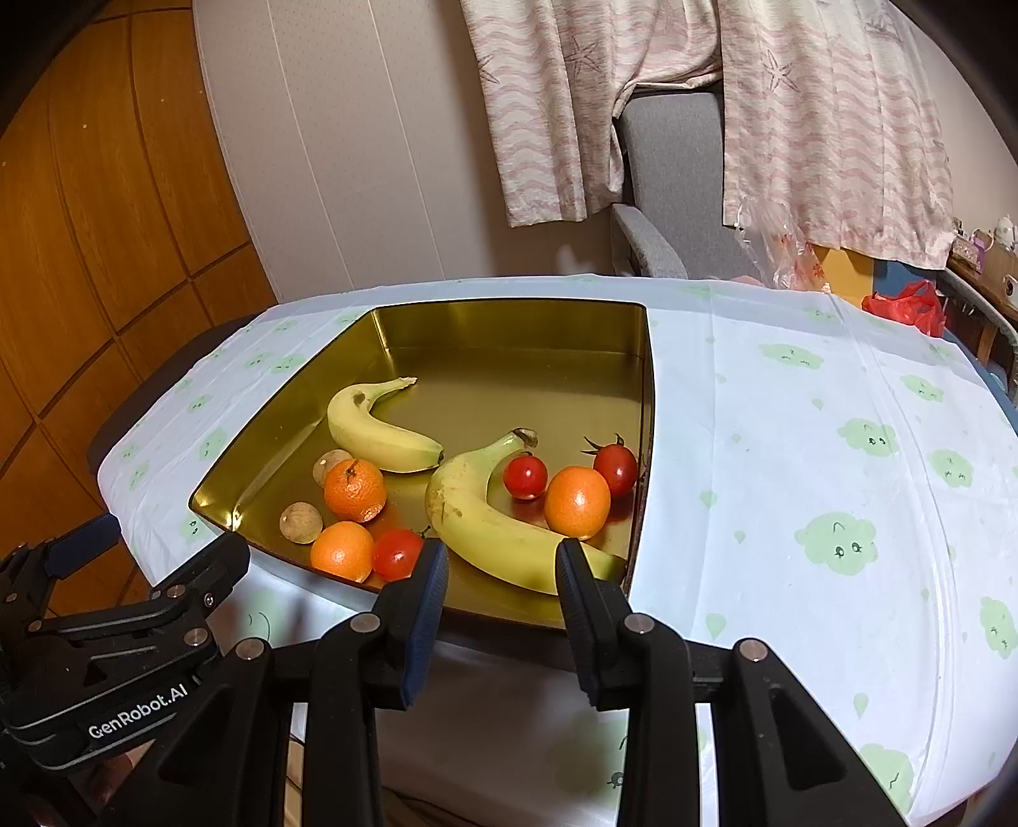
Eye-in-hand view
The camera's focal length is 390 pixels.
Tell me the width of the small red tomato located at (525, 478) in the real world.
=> ~26 mm
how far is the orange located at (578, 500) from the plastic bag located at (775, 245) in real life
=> ~698 mm
